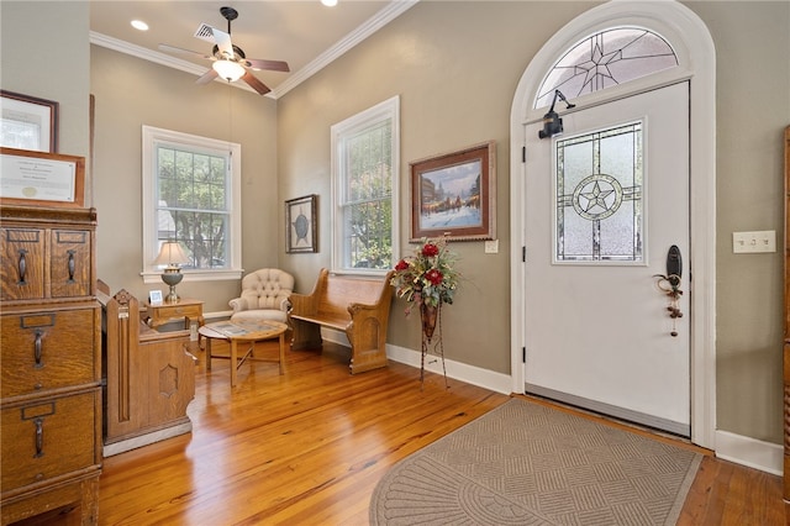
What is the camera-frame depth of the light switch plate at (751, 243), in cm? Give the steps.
Opposite edges: (732, 243), (776, 241)
Physical size parallel to the image plane: about 23.6 cm
Apparent size = sqrt((776 - 732)^2 + (243 - 241)^2) = 44 px
Focal length: about 370 px
Distance = focal length * physical size / apparent size = 370 * 23.6 / 44 = 198.5 cm
